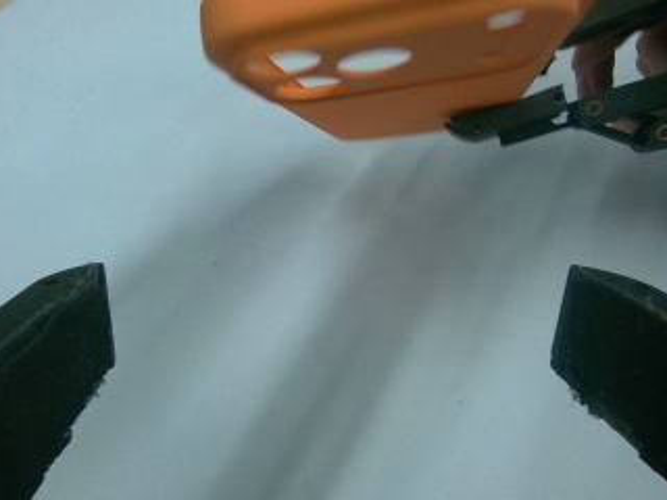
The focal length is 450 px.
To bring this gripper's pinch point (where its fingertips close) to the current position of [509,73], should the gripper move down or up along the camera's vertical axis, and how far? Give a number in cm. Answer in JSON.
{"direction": "up", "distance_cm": 5.8}

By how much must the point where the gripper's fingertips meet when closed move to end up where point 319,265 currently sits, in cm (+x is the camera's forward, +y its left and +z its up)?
(10.7, 0.6, 0.0)

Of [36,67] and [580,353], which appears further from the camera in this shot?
[36,67]

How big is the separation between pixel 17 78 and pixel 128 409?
0.218 meters

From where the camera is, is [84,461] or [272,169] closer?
[84,461]

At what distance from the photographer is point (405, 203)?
9.62 inches

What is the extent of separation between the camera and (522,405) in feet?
0.655

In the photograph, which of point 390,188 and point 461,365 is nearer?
point 461,365

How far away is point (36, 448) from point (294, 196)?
18.7 centimetres

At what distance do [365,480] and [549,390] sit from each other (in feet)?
0.294

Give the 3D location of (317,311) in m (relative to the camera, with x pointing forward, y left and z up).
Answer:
(0.209, 0.008, -0.028)

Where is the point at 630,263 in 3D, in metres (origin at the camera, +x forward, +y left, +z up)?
(0.241, -0.149, -0.007)

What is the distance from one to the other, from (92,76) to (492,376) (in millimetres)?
279

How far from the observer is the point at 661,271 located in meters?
0.241

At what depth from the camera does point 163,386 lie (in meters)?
0.184

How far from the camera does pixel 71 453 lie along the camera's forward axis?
0.168 meters

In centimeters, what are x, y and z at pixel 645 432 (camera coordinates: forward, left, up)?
(7.5, -4.8, -2.8)

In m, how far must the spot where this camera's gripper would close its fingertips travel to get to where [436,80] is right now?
0.068

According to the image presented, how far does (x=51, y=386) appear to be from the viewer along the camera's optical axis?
2.57 inches

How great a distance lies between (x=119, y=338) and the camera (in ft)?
0.629

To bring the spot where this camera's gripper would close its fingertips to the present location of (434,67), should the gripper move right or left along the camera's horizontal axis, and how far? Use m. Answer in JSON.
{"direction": "right", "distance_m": 0.028}

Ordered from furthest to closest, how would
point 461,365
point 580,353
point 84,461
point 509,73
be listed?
point 461,365 > point 84,461 > point 509,73 > point 580,353

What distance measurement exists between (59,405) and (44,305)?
1.6 cm

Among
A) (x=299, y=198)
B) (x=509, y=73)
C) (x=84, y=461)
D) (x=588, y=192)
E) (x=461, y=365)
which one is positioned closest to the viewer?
(x=509, y=73)

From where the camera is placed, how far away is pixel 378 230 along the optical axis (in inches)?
9.23

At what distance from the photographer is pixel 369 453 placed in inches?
7.19

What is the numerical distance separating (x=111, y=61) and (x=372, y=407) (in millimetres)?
256
